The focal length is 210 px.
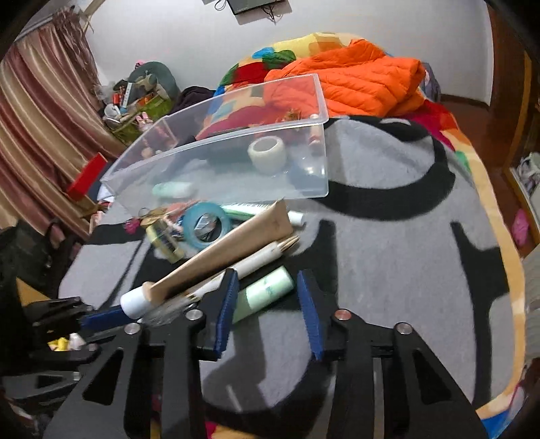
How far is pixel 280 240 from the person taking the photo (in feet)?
0.49

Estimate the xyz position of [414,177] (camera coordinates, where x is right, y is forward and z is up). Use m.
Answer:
(0.138, 0.154, 0.043)

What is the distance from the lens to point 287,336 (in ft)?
0.36

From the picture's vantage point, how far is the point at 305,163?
0.488 feet

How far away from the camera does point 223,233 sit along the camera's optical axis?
0.533ft

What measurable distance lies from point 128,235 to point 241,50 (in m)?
1.73

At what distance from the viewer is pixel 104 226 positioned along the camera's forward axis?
26.3 cm

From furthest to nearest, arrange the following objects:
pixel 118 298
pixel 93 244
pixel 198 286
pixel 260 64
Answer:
pixel 260 64
pixel 93 244
pixel 118 298
pixel 198 286

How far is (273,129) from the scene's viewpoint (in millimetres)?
126

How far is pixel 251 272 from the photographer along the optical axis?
139 millimetres

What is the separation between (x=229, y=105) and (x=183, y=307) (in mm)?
262

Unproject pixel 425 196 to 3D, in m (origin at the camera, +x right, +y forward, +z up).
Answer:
(0.137, 0.139, 0.024)

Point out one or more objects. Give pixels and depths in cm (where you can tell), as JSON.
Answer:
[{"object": "teal tape roll", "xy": [206, 226], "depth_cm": 17.7}, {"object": "light green tube", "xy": [267, 292], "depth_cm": 12.2}, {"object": "pale tape roll", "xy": [267, 155], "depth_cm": 14.7}, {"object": "orange jacket", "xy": [354, 80], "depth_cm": 36.6}, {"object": "white cap", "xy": [135, 303], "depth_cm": 12.5}, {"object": "clear plastic bin", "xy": [304, 182]}]

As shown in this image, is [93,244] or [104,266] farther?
[93,244]

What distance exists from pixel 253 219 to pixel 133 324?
3.80 inches

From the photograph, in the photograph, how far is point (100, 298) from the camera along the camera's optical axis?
0.563ft

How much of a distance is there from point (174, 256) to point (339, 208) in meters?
0.15

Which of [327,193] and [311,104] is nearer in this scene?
[327,193]
